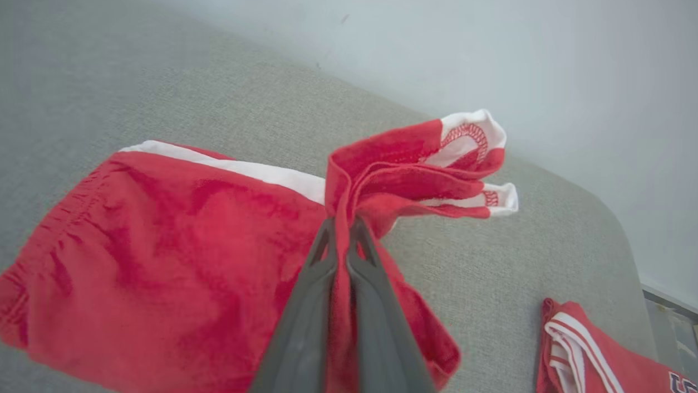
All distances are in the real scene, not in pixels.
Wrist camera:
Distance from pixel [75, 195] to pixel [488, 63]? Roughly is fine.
roughly 493 mm
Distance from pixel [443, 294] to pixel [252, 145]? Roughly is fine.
roughly 209 mm
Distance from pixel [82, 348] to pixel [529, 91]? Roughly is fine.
roughly 567 mm
